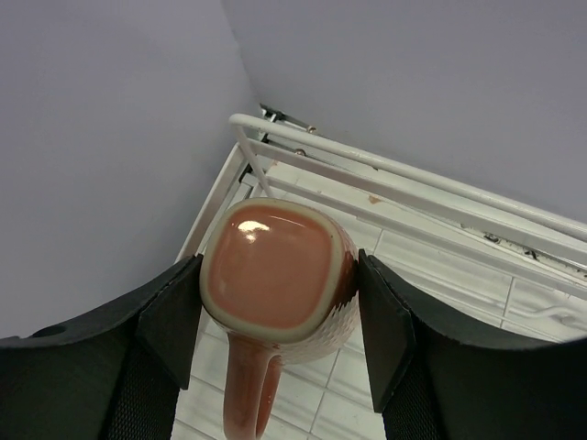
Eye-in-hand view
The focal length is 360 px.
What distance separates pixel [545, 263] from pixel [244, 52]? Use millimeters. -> 269 mm
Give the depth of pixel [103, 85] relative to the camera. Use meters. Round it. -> 0.17 m
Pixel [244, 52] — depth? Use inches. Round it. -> 11 in
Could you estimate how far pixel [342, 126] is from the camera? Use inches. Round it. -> 12 in
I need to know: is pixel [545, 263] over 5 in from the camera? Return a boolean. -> true
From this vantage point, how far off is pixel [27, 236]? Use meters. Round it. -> 0.17 m
